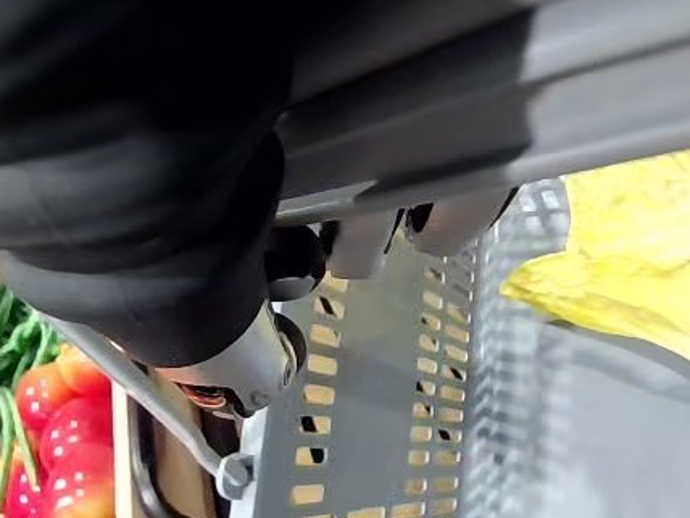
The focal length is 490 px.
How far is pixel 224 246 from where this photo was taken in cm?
6.7

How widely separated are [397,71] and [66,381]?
0.44 m

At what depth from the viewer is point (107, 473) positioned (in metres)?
0.34

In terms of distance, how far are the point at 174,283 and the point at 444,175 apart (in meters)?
0.05

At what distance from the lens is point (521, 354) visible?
0.30 m

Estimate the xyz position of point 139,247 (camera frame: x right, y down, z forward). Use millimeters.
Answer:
(-26, -2, 60)

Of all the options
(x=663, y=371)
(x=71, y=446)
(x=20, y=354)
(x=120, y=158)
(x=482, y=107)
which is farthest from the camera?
(x=20, y=354)

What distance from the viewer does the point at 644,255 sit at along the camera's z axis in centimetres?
24.9

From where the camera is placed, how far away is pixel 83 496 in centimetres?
32.1

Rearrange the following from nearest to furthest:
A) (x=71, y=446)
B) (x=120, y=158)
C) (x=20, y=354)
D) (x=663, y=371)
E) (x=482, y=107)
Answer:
1. (x=120, y=158)
2. (x=482, y=107)
3. (x=663, y=371)
4. (x=71, y=446)
5. (x=20, y=354)

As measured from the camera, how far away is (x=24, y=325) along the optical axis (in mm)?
547

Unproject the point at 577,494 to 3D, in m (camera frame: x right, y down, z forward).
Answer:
(0.126, 0.128, 0.271)

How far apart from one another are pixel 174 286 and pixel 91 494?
0.35 m

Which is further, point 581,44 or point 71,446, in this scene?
point 71,446

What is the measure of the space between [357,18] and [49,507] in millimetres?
407

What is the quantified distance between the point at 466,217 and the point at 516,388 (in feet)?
0.72

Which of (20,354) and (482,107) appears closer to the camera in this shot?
(482,107)

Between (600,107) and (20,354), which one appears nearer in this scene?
(600,107)

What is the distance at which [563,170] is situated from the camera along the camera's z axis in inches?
3.07

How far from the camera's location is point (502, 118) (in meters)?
0.07

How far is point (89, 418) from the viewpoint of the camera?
14.84 inches

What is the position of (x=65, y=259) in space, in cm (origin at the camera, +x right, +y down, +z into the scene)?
(-3.7, 0.0, 6.0)

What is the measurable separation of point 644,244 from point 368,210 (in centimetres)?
20.3
